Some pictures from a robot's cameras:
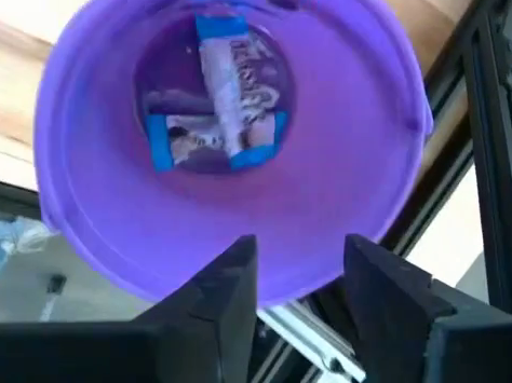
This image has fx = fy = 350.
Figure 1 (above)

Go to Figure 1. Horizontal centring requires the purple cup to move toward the left.
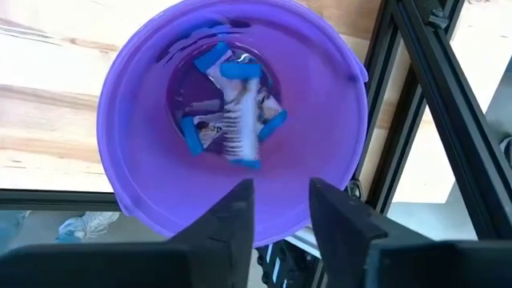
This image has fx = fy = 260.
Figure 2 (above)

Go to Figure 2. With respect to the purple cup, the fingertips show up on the right side of the frame.
